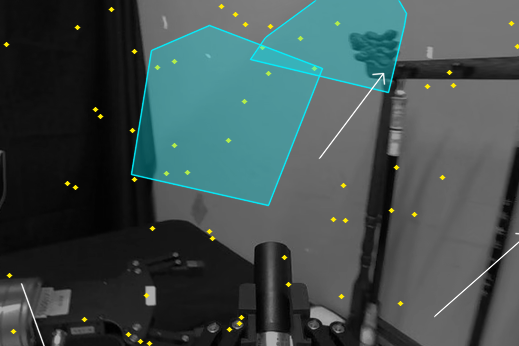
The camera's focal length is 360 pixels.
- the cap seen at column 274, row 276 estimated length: 4.0 centimeters
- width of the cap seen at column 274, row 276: 1.6 centimeters
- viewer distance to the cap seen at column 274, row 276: 16.2 centimeters
